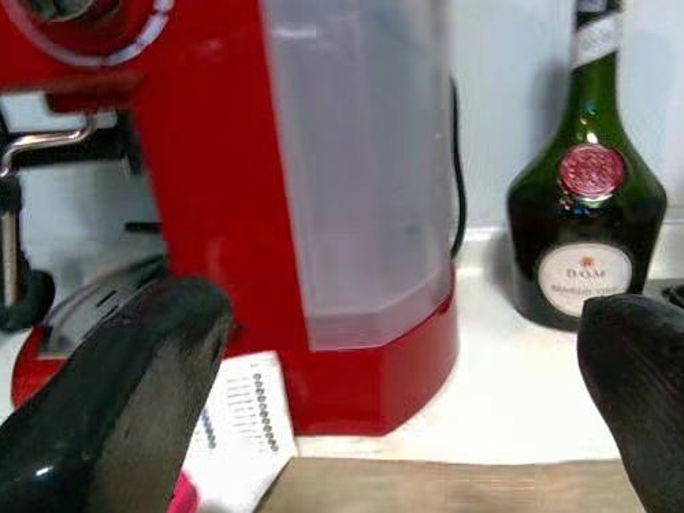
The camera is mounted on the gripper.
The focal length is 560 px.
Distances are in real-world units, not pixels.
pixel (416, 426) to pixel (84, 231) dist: 0.391 m
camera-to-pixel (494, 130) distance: 0.434 m
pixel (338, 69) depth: 0.230 m
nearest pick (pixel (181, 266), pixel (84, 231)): pixel (181, 266)
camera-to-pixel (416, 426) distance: 0.294 m
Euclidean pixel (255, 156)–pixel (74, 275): 0.391 m
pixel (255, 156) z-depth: 0.243 m
